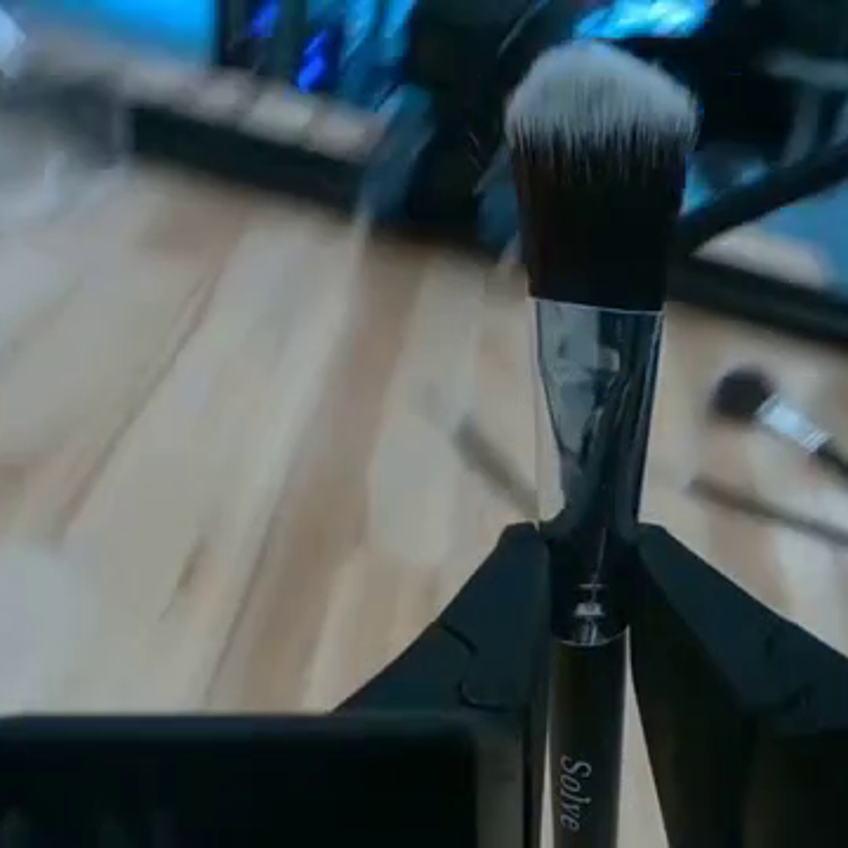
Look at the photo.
> the silver ferrule @ column 597, row 342 how wide
Reply in plain English.
The real width of the silver ferrule @ column 597, row 342 is roughly 0.013 m.
> Can you tell how far the makeup brush @ column 747, row 401 is from the camera? Reply in plain English.
The depth of the makeup brush @ column 747, row 401 is 0.499 m.
